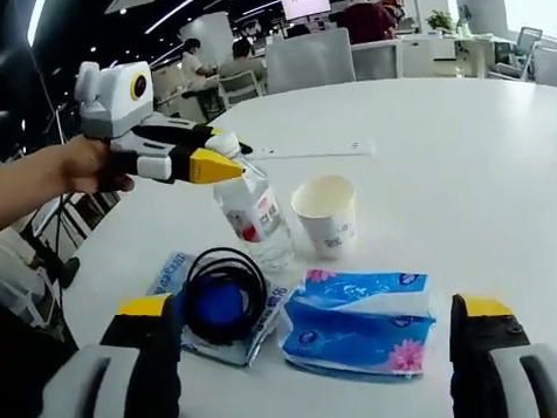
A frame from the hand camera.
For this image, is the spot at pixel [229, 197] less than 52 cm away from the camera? Yep.
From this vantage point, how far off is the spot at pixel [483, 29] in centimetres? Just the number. 215.5
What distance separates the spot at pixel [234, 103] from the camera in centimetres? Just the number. 289.5
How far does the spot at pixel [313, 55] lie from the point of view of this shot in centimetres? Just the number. 104.8
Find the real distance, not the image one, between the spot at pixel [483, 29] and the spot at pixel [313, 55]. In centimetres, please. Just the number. 400.6
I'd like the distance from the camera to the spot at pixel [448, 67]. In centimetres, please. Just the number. 291.5
